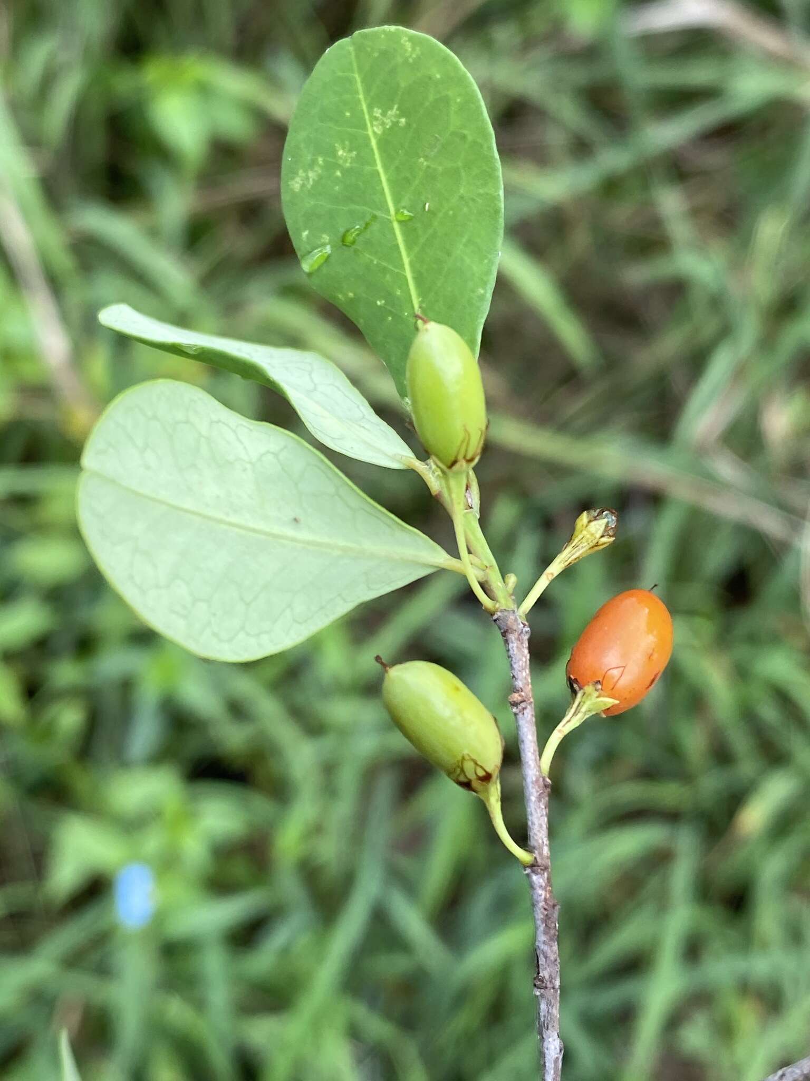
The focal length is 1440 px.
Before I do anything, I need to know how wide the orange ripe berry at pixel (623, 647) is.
0.7 cm
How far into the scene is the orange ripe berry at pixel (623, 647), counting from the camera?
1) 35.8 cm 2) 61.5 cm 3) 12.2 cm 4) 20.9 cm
3
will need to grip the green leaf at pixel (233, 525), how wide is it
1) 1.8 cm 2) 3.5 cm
1
